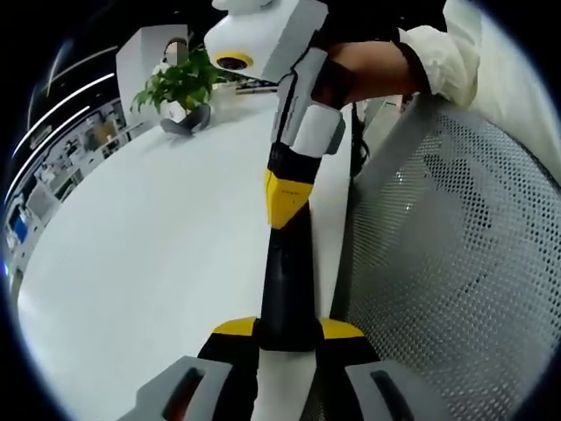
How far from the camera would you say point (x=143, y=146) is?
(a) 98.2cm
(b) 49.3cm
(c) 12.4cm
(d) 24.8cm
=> b
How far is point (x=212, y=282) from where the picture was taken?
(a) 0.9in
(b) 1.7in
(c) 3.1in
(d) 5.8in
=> d
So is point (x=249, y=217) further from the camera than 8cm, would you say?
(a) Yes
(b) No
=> a
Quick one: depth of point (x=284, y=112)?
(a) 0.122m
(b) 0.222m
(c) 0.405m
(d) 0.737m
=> a
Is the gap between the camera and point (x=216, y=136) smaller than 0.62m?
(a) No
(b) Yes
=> b
